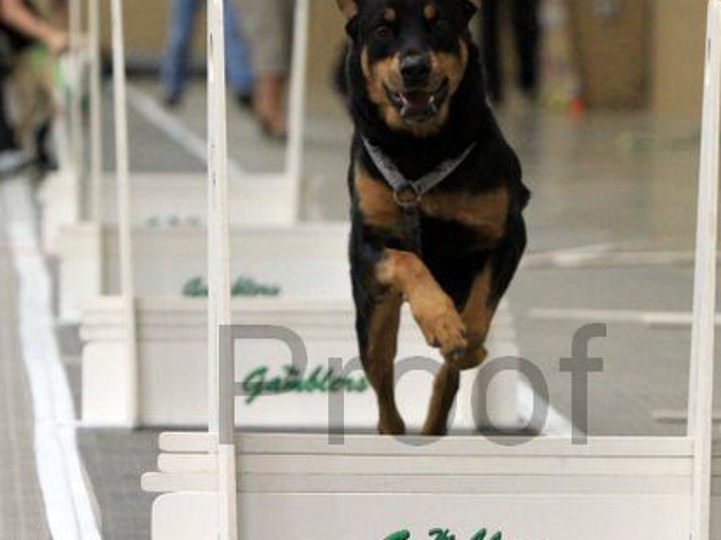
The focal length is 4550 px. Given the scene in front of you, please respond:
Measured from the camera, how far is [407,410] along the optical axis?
13.8m

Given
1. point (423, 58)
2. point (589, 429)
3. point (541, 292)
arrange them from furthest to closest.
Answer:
point (541, 292) → point (589, 429) → point (423, 58)

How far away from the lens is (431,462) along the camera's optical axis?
365 inches

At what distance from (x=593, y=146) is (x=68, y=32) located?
26.7 ft

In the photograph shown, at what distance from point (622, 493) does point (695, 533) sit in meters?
0.20

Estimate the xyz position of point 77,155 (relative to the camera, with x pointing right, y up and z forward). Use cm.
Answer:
(-134, 54, 2151)

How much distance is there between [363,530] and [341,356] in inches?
178

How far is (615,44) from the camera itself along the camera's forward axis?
147 ft

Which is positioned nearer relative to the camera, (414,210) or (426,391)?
(414,210)

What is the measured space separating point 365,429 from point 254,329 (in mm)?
480

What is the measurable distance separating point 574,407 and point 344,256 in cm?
229

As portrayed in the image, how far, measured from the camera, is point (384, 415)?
1168 centimetres

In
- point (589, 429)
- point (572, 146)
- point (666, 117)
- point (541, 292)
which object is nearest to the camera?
point (589, 429)

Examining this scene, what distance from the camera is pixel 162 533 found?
922 centimetres

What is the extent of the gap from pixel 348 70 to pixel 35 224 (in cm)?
1446

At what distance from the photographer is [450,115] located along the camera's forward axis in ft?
34.6

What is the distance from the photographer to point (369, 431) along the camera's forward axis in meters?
13.3

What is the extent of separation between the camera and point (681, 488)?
9314 millimetres

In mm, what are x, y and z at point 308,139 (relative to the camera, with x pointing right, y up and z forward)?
(-423, 1057, 36881)

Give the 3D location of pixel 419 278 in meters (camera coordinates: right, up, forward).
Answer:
(0.13, -0.02, 10.26)

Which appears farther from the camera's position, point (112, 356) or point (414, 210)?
point (112, 356)

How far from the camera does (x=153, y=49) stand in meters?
56.2
